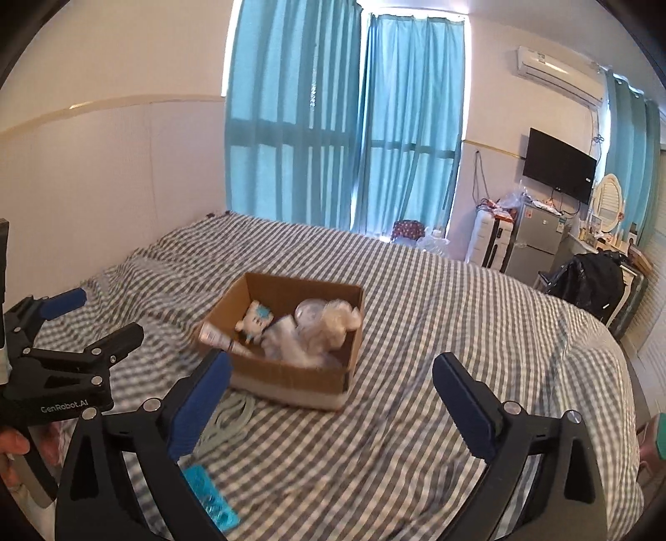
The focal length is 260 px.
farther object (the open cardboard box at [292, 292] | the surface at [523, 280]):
the surface at [523, 280]
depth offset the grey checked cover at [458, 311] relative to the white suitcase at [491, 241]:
-110.6 centimetres
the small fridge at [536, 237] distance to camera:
143.3 centimetres
